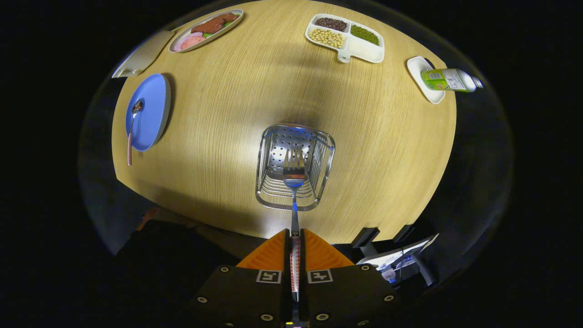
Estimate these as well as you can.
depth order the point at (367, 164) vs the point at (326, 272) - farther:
the point at (367, 164)
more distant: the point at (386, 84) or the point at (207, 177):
the point at (207, 177)
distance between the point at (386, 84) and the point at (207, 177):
40.1 cm
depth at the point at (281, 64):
18.2 cm
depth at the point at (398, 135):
22.8 cm
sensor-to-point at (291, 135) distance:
21.2 cm
